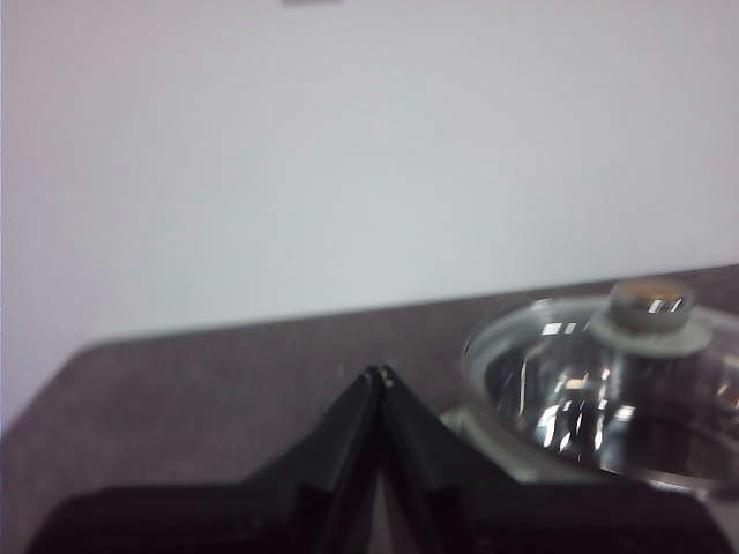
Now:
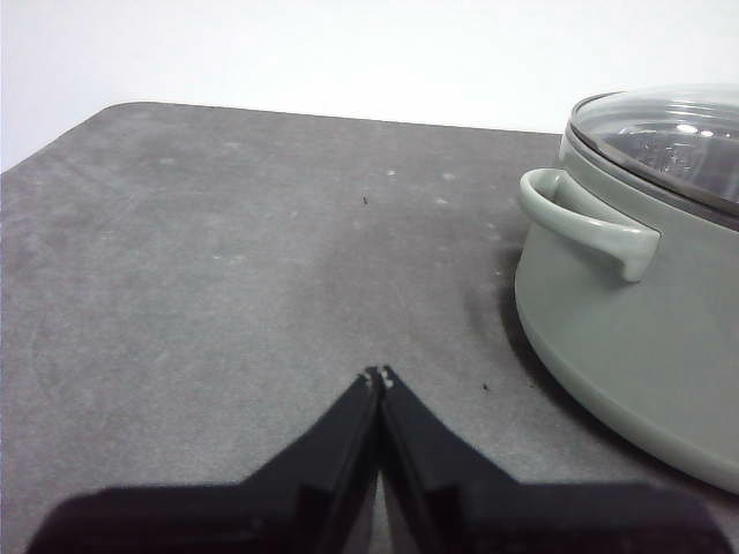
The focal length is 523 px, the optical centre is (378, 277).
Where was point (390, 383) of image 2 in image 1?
on the gripper
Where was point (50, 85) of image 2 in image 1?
[16, 343]
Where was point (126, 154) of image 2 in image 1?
[96, 407]
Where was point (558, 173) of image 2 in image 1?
[457, 414]
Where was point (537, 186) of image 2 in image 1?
hidden
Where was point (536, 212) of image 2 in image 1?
hidden
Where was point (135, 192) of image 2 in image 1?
[109, 451]
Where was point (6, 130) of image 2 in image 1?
out of view
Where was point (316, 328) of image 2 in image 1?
out of view
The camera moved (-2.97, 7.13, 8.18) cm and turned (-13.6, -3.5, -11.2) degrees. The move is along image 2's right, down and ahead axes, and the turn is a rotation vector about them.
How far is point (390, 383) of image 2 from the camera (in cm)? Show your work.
Same point in image 1: it moves with the camera, so can't triangulate
Depth ≈ 11.7 cm
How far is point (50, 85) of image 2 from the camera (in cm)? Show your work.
Same point in image 1: (16, 343)
Lens distortion: small
With the camera's turn undone = (16, 343) rotated by (13.6, 3.5, 11.2) degrees = (63, 152)
Parallax in y = 152 - 85 = 67 px
Pixels from centre = 152 - 277 = -125 px
Depth = (focal length · move down - pixels from centre · move ahead) / parallax = (523 · 7.13 - (-125) · 8.18) / 67 = (3728.99 - (-1022.5)) / 67 = 4751.49 / 67 = 70.9 cm
